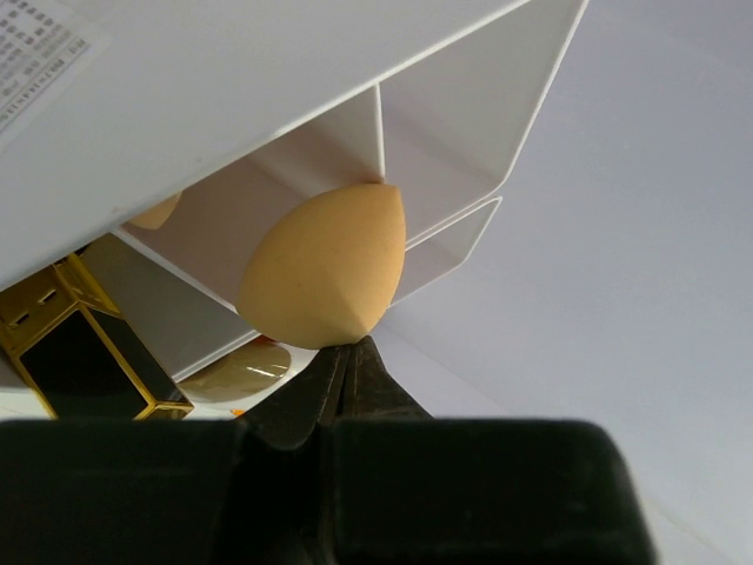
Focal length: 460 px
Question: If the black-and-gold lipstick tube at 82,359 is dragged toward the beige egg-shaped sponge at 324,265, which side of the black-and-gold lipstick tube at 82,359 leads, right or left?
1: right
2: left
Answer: 1: right

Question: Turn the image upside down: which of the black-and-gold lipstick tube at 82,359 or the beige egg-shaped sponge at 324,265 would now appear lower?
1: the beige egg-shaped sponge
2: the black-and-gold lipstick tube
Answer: 1: the beige egg-shaped sponge

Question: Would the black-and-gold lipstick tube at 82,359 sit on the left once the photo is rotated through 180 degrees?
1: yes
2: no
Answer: 2: no

